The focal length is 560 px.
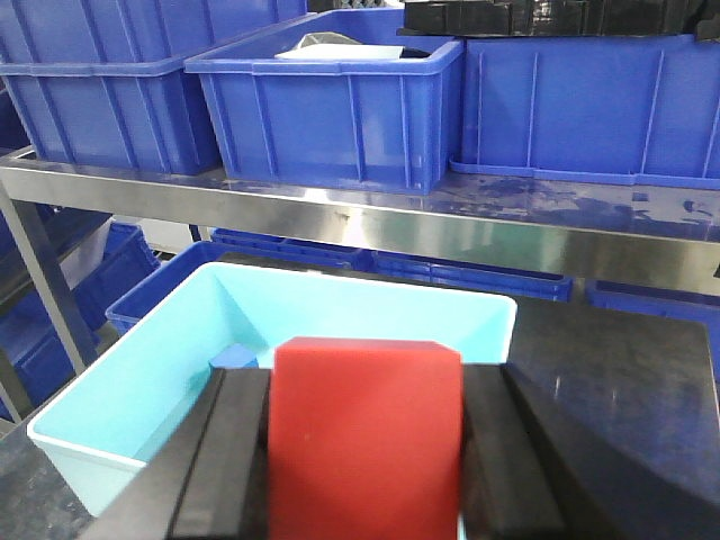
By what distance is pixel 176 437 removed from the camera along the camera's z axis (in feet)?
0.287

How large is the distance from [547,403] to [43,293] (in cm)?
114.2

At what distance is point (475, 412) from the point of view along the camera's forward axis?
0.096 m

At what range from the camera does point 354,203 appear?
0.682m

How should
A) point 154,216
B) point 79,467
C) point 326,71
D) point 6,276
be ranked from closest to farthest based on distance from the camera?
point 79,467 → point 326,71 → point 154,216 → point 6,276

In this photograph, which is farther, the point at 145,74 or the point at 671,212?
the point at 145,74

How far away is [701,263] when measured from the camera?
0.541m

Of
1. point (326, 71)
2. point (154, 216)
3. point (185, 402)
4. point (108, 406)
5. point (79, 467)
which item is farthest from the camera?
point (154, 216)

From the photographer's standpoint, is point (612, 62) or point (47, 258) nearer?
point (612, 62)

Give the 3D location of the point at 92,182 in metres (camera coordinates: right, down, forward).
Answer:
(-0.400, -0.103, 0.839)

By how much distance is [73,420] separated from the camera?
16.71 inches

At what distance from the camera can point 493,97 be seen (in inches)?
28.28

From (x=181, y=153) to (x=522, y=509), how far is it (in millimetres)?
808

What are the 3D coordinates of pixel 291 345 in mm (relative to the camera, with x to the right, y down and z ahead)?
(-12, 17, 98)

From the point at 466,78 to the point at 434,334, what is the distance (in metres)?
0.370

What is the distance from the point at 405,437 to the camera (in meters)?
0.099

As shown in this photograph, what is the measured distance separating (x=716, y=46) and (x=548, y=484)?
2.241ft

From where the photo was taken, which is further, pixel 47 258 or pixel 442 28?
pixel 47 258

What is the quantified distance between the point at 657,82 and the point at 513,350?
1.151ft

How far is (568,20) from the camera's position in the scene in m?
0.648

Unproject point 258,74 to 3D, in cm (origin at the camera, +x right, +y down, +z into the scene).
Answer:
(-12.8, -22.4, 70.4)

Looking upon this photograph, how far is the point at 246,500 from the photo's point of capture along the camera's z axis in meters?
0.076

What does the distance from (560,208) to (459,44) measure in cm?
24.1
